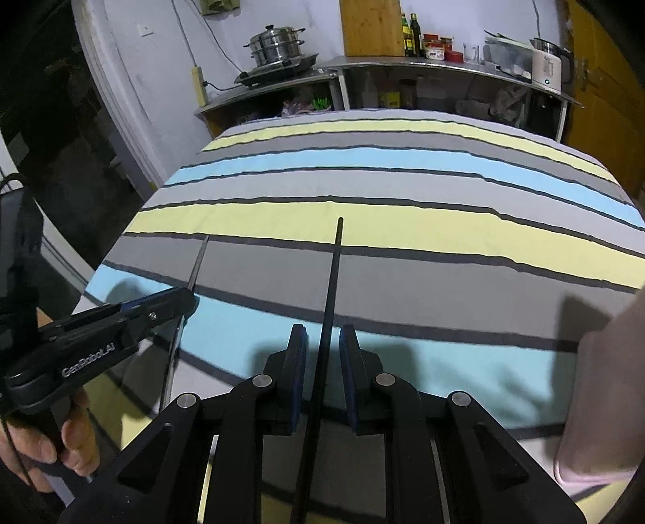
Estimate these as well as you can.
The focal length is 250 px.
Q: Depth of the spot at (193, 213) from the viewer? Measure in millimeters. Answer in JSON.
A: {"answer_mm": 215}
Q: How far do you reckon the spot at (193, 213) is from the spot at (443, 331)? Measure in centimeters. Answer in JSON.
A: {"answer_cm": 22.7}
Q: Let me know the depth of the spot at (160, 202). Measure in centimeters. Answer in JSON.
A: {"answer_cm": 25.6}
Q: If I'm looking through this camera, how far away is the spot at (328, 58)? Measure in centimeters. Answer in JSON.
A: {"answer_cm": 84.9}
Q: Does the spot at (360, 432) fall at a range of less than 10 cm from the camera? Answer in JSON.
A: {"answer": true}
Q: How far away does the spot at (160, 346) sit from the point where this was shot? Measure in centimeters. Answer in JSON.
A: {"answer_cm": 13.3}
